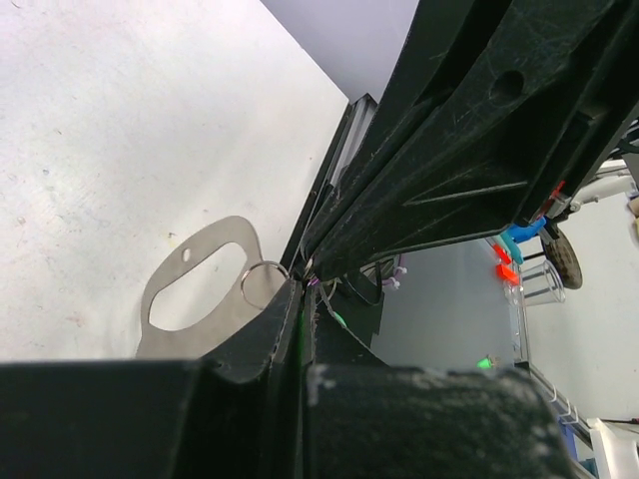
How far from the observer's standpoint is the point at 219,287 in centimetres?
35.6

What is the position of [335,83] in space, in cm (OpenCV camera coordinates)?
(3.3, -28.4, 69.3)

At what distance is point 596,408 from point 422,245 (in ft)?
7.89

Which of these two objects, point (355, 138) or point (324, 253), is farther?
point (355, 138)

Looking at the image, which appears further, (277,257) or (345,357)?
(277,257)

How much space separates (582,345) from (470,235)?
2528 millimetres

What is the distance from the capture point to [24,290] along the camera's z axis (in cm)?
25.3

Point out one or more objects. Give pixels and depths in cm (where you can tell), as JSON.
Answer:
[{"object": "thin wire keyring", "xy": [266, 263]}, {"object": "flat silver tag", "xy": [225, 244], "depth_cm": 37.2}]

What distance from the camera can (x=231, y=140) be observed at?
433 mm

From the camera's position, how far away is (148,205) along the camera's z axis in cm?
33.6

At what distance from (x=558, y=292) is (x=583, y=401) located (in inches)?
63.65

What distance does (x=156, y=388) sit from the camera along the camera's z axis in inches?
1.29

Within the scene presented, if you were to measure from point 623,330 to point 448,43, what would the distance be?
256.7 centimetres

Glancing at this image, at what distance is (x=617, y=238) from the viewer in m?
2.38

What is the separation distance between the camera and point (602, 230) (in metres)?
2.47

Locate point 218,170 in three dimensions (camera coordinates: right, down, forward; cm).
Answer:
(-10.2, -7.6, 40.4)

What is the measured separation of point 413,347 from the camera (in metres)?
0.53

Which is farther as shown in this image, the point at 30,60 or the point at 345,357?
the point at 30,60
